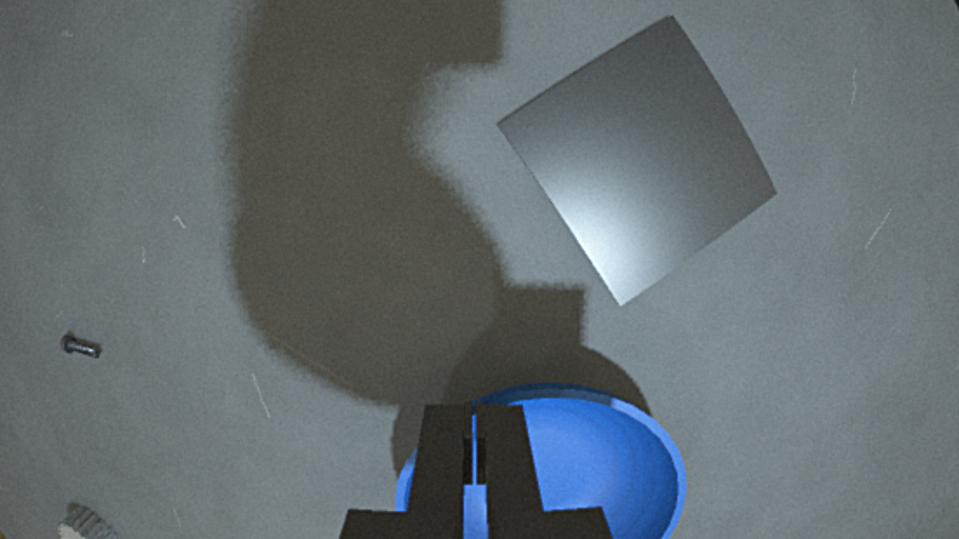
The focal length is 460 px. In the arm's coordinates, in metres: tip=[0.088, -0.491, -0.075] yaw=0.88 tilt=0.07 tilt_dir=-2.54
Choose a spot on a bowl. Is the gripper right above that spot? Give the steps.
Bowl: pixel (582, 472)
Going straight down, the gripper lands at: (475, 414)
Offset right in the image: about 0.041 m
Offset up in the image: about -0.043 m
Image right, in the arm's axes = (cos(yaw), sin(yaw)) = (cos(0.88), sin(0.88)) = (0.637, 0.771)
Image up, in the arm's axes = (-sin(yaw), cos(yaw)) = (-0.771, 0.637)
Move = offset right * image right + offset up * image up = 0.041 * (0.637, 0.771) + (-0.043) * (-0.771, 0.637) = (0.059, 0.004) m
Goal = tip + move = (0.088, -0.491) + (0.059, 0.004) = (0.147, -0.487) m
Length of the move = sqrt(0.059^2 + 0.004^2) = 0.059 m
Lined up (within 0.02 m)? 0.059 >= 0.02, so no
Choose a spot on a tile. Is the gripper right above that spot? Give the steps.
Tile: pixel (641, 157)
Going straight down, the gripper lands at: (475, 414)
Offset right in the image: about 0.053 m
Offset up in the image: about 0.075 m
Image right, in the arm's axes = (cos(yaw), sin(yaw)) = (cos(0.88), sin(0.88)) = (0.637, 0.771)
Image up, in the arm's axes = (-sin(yaw), cos(yaw)) = (-0.771, 0.637)
Move = offset right * image right + offset up * image up = 0.053 * (0.637, 0.771) + 0.075 * (-0.771, 0.637) = (-0.024, 0.089) m
Goal = tip + move = (0.088, -0.491) + (-0.024, 0.089) = (0.064, -0.402) m
Length of the move = sqrt((-0.024)^2 + 0.089^2) = 0.092 m
Lined up (within 0.02 m)? 0.092 >= 0.02, so no
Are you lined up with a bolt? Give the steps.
Bolt: pixel (73, 345)
Going straight down, the gripper lands at: (475, 414)
Offset right in the image: about -0.205 m
Offset up in the image: about 0.000 m
Image right, in the arm's axes = (cos(yaw), sin(yaw)) = (cos(0.88), sin(0.88)) = (0.637, 0.771)
Image up, in the arm's axes = (-sin(yaw), cos(yaw)) = (-0.771, 0.637)
Move = offset right * image right + offset up * image up = -0.205 * (0.637, 0.771) + 0.000 * (-0.771, 0.637) = (-0.131, -0.158) m
Goal = tip + move = (0.088, -0.491) + (-0.131, -0.158) = (-0.043, -0.649) m
Length of the move = sqrt((-0.131)^2 + (-0.158)^2) = 0.205 m
Lined up (within 0.02 m)? 0.205 >= 0.02, so no
